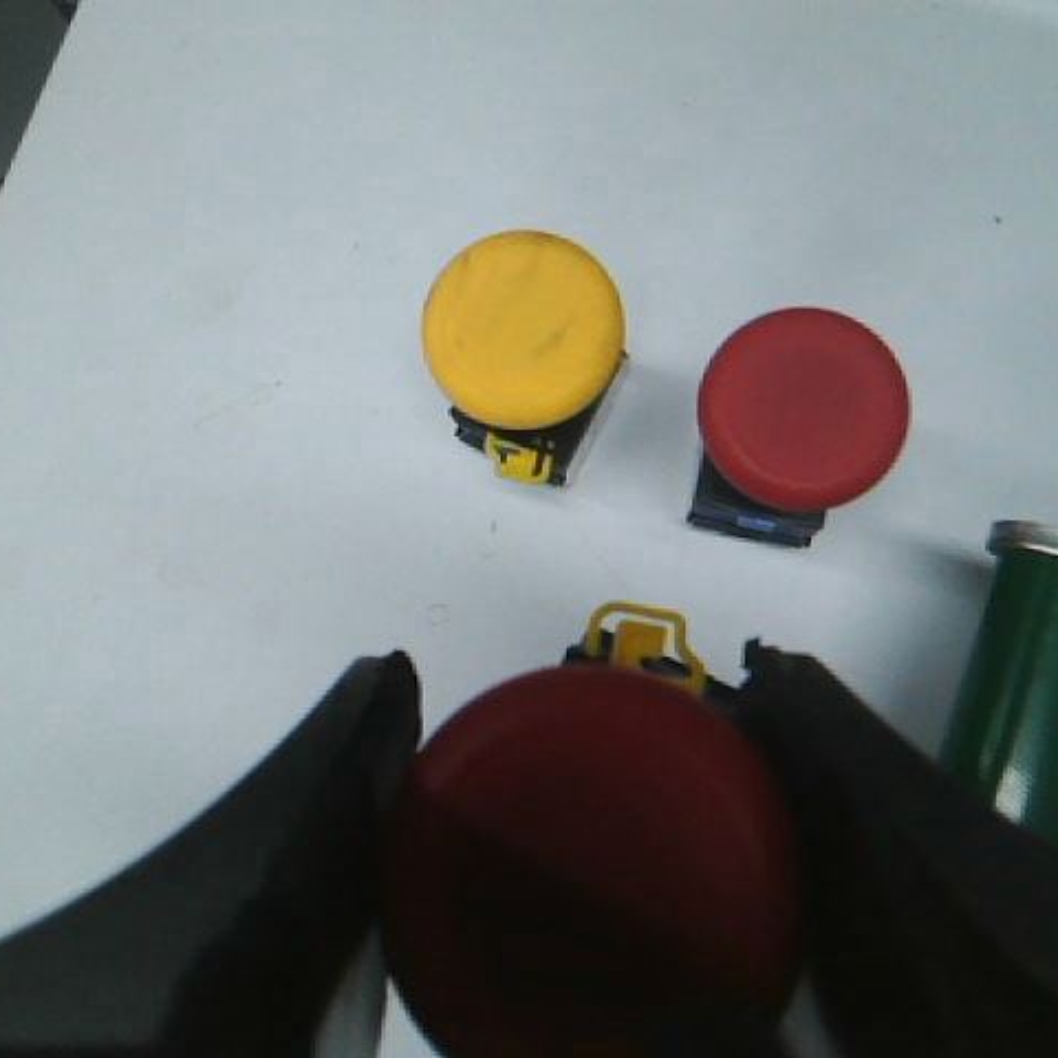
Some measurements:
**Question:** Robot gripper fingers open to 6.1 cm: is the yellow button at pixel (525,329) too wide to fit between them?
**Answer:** no

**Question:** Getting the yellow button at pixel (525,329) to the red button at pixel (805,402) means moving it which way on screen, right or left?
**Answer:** right

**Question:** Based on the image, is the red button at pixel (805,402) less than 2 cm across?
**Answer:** no

